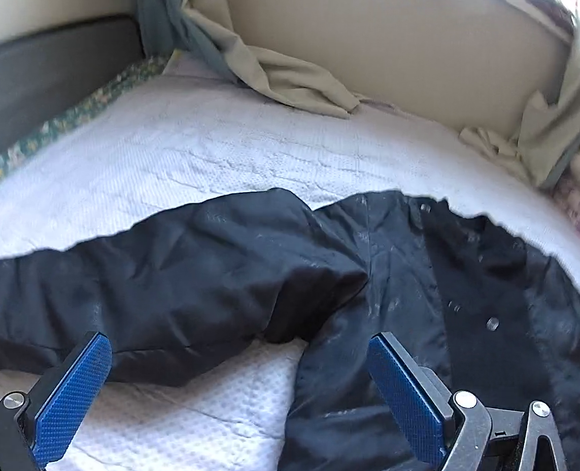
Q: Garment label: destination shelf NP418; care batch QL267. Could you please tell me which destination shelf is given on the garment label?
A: Shelf NP418
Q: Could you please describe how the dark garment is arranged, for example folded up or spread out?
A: The dark garment is laid spread out, with one sleeve stretched to the left.
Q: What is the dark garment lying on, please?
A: A white quilted cover
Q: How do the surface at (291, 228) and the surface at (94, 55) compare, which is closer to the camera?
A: surface at (291, 228)
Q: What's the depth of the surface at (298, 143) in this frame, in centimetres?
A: 57.4
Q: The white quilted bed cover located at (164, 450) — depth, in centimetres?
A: 17.4
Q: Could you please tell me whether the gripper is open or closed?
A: It is open.
